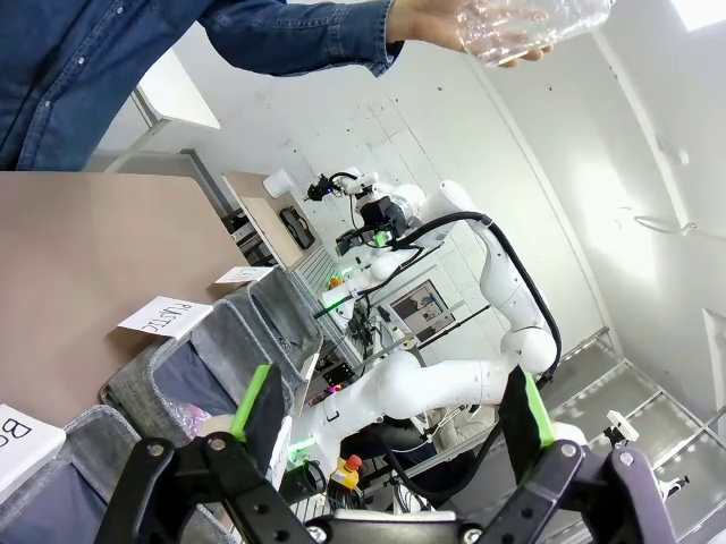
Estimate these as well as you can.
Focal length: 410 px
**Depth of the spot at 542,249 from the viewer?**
11.4 feet

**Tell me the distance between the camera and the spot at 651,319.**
8.1 feet

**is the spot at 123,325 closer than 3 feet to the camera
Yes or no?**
yes

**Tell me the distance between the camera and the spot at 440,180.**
11.4 feet

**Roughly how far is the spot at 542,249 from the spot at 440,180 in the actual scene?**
3.7 feet

